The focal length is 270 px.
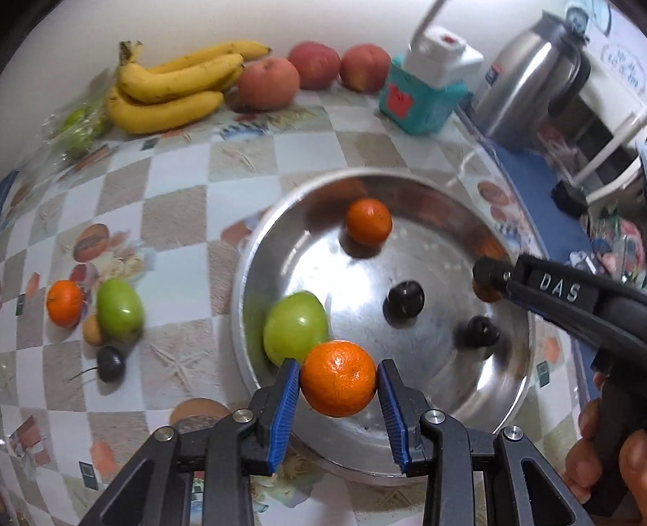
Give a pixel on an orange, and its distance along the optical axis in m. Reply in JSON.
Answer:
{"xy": [338, 378], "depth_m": 0.101}

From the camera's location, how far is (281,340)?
144mm

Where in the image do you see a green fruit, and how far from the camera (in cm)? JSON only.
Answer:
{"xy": [295, 328], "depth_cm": 14.7}

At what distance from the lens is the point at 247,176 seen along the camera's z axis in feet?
0.75

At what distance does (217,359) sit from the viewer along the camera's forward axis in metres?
0.16

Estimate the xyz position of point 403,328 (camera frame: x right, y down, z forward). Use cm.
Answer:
(5.9, 4.7, 18.8)

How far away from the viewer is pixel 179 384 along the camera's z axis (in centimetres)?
15.2

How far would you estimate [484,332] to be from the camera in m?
0.17

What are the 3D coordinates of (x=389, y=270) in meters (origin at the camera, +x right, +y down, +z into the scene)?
(0.052, 0.006, 0.207)

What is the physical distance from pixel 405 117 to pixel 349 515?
15.31 inches

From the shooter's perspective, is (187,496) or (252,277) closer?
(187,496)

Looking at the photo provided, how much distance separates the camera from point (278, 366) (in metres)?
0.15

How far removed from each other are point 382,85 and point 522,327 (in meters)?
0.34

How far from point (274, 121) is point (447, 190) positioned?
0.642 ft

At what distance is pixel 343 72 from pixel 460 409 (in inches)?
16.07

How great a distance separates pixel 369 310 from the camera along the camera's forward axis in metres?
0.19

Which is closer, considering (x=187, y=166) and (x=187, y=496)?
(x=187, y=496)

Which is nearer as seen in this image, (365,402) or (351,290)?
(365,402)

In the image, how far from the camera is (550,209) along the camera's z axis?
0.29 metres
